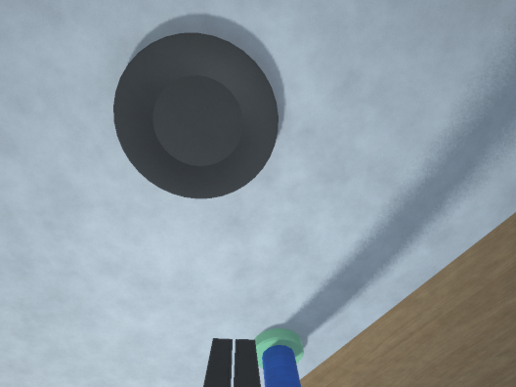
Question for the scene: gripper goes 22 centimetres ahead in its facing direction — is the point at (314, 312) still beyond it?
[A] Yes
[B] No
-> A
Which way should I jog the tool to line it up with the plate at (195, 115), left or right?
[A] left
[B] right
-> A
The point at (107, 33) within 54 centimetres of the fingers' ends?
[A] Yes
[B] No
-> A
Which way is the point at (314, 312) from the fingertips, left or right, and how far?
[A] left by 12.1 centimetres
[B] right by 12.1 centimetres
-> B
If the hand keeps moving straight where it points, how far until the fingertips are level with the plate?
[A] 38.3 centimetres
[B] 26.7 centimetres
-> B
